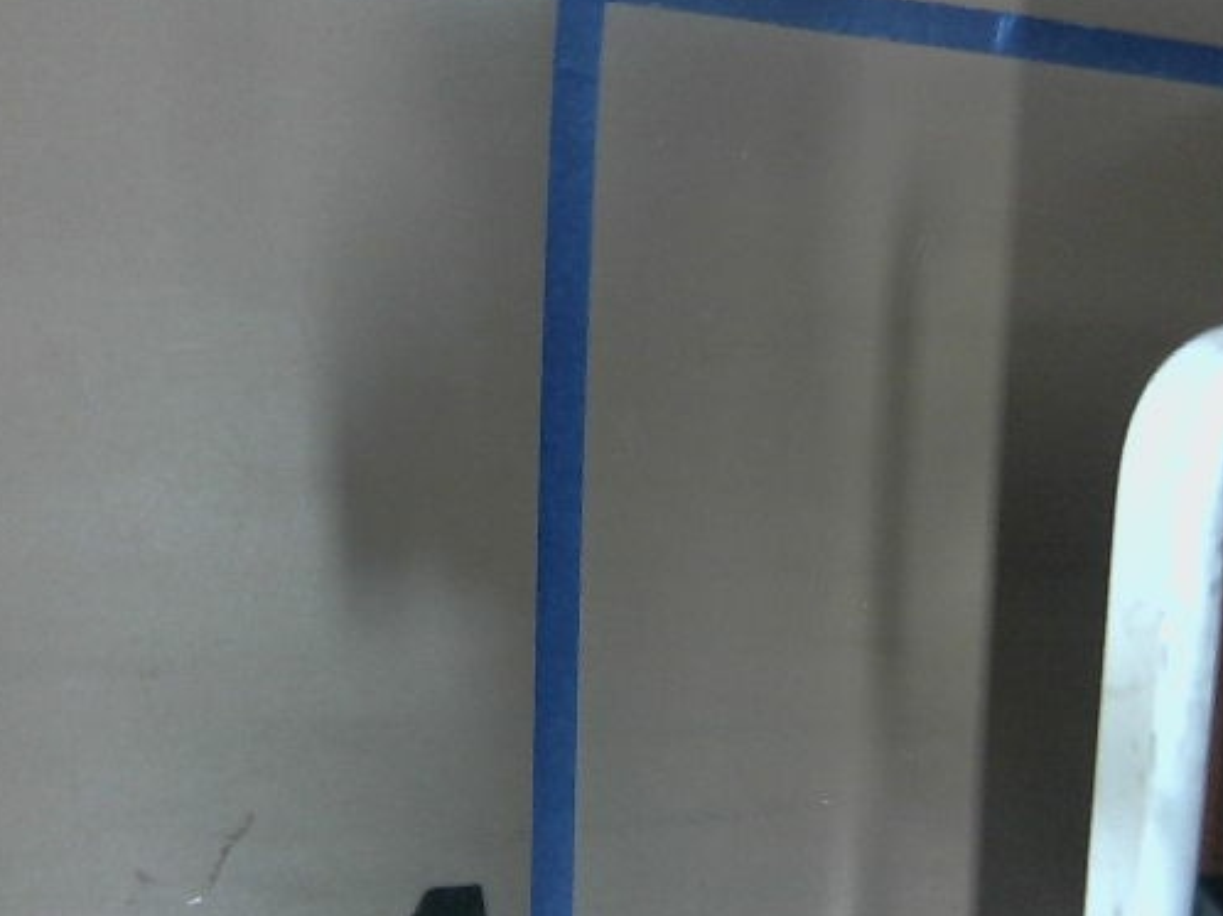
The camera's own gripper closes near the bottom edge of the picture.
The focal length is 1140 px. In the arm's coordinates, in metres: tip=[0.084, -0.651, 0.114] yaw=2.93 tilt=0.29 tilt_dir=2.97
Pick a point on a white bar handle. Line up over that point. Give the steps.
White bar handle: at (1160, 713)
Going straight down, the gripper lands at: (652, 694)
Error right in the image: about 0.030 m
Error up in the image: about 0.034 m
Image right, in the arm's axes = (cos(yaw), sin(yaw)) = (cos(2.93), sin(2.93)) = (-0.978, 0.210)
Image up, in the arm's axes = (-sin(yaw), cos(yaw)) = (-0.210, -0.978)
Move = error right * image right + error up * image up = 0.030 * (-0.978, 0.210) + 0.034 * (-0.210, -0.978) = (-0.036, -0.027) m
Target = tip + move = (0.084, -0.651) + (-0.036, -0.027) = (0.048, -0.678) m
Distance to move = sqrt((-0.036)^2 + (-0.027)^2) = 0.045 m
Lined up before moving (within 0.02 m)? 0.045 >= 0.02, so no
